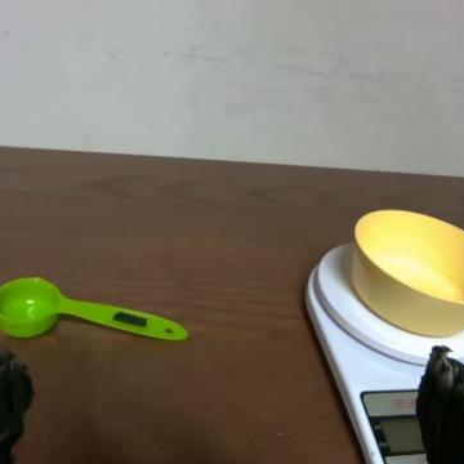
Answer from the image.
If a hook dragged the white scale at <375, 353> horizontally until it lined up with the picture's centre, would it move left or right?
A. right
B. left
B
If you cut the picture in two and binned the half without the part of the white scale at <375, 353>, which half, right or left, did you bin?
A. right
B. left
B
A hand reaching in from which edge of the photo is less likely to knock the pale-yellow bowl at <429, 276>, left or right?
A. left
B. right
A
